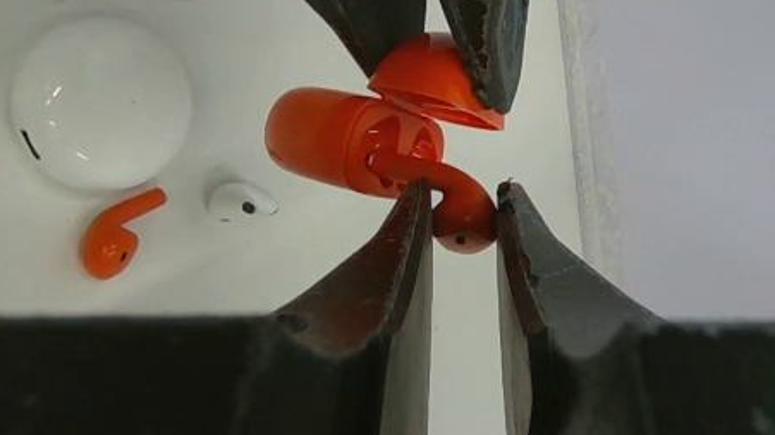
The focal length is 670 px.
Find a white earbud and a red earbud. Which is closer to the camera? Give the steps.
White earbud: at (232, 202), depth ≈ 22.9 cm
Red earbud: at (107, 250), depth ≈ 18.9 cm
Compare the depths: 18.9 < 22.9
Closer: red earbud
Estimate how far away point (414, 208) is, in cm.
12.2
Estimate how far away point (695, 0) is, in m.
0.512
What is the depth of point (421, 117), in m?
0.154
